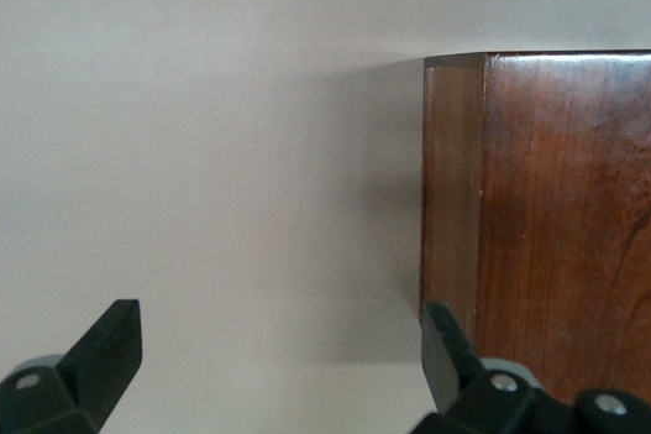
I'm aiming for the dark wooden box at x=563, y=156: left or right from here?
Answer: Right.
Estimate the camera's range to the dark wooden box.
Answer: 38.9cm.
Where is the dark wooden box vertically relative to where my hand is pointing, in the wrist camera image?
Answer: 3.4cm up.
